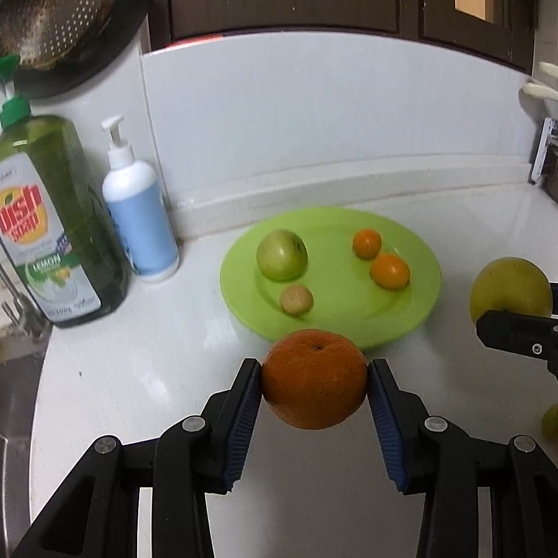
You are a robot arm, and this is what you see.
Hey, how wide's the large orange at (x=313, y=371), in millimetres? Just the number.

38

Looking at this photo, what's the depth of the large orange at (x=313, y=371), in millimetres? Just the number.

103

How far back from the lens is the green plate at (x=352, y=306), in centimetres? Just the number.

28.2

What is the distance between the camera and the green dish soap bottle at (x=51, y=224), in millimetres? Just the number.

195

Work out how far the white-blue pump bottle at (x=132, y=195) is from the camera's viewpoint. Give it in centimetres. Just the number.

24.5

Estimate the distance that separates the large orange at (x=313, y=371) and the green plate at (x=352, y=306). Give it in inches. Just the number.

7.2

